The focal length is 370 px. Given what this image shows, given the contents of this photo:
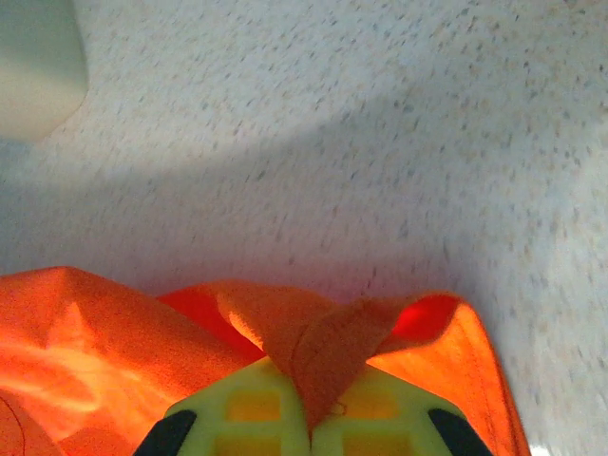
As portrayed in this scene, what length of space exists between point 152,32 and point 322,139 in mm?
184

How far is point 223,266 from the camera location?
26.5cm

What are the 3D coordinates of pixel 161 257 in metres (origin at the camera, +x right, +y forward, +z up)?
(-0.115, 0.295, -0.021)

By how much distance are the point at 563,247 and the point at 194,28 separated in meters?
0.280

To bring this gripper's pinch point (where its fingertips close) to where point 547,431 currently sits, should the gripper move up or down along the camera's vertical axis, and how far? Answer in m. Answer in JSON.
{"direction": "down", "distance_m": 0.061}

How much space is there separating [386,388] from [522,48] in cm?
18.5

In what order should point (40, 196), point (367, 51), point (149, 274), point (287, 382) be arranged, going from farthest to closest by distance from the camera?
point (40, 196) > point (149, 274) > point (367, 51) > point (287, 382)

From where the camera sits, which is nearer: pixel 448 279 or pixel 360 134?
pixel 448 279

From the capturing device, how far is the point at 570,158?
0.171m

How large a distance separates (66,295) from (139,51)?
0.208 meters

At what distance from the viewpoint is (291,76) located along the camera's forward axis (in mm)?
239

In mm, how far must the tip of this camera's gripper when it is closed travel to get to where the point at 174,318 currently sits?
124

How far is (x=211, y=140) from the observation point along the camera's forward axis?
0.886 ft

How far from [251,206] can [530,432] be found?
0.201 meters

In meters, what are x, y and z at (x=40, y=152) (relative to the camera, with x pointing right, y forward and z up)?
(-0.270, 0.375, 0.081)

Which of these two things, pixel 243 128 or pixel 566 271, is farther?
pixel 243 128

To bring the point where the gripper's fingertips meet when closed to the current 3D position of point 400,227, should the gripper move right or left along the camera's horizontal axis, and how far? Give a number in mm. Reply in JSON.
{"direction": "right", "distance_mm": 52}

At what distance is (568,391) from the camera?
0.171 m

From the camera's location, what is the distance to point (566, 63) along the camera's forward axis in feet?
0.562

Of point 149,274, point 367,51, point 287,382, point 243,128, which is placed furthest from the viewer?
point 149,274

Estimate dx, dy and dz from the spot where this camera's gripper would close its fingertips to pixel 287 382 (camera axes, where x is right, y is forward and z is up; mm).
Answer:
(-5, -19, 4)

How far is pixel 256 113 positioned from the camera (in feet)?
0.826

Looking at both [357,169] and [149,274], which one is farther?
[149,274]

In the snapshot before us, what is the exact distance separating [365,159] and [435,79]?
0.056 metres

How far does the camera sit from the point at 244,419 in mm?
71

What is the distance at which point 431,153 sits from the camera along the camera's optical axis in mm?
200

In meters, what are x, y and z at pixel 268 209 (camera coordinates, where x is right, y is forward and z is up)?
(-0.025, 0.248, 0.015)
